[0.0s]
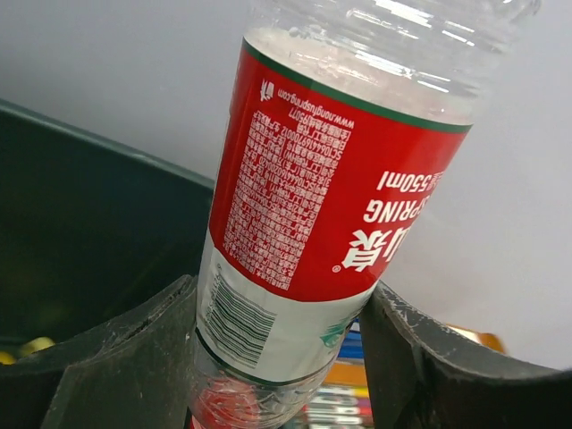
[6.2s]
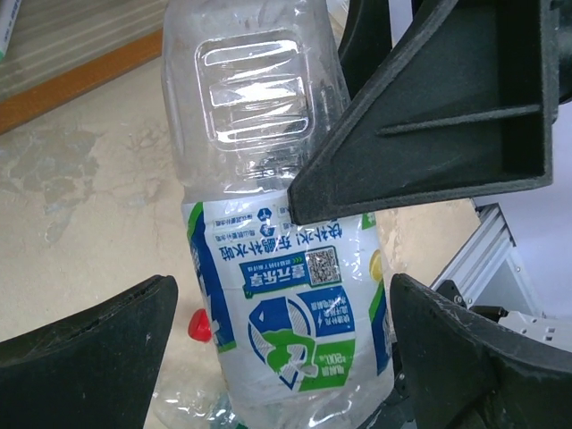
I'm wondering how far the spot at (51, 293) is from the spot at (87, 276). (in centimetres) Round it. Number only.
3
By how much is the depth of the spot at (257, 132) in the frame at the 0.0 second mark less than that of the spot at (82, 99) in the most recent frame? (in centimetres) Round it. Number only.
31
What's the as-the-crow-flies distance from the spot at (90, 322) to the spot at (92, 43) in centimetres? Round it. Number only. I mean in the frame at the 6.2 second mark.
40
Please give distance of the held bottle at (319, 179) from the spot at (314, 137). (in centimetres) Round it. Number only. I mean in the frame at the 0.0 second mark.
1
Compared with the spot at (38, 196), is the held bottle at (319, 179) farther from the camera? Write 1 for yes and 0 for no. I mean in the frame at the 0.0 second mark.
0
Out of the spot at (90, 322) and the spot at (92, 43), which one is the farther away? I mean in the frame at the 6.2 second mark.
spot at (92, 43)
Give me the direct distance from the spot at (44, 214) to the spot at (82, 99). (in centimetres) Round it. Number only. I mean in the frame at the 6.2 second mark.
12
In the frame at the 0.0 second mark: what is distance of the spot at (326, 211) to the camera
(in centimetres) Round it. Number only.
9
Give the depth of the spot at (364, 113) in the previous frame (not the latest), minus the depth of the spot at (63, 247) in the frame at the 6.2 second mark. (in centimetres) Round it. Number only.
-30
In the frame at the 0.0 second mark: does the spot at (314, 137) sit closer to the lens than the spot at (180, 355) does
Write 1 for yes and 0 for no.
1
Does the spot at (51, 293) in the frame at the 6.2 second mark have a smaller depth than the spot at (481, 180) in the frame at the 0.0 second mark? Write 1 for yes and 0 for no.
1
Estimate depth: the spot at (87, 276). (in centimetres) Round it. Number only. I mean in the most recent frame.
38
